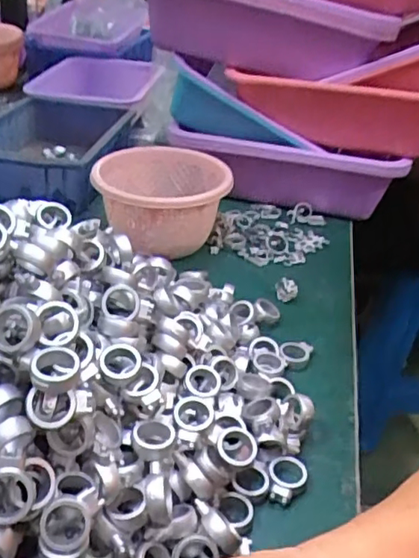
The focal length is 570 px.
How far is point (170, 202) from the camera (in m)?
0.568
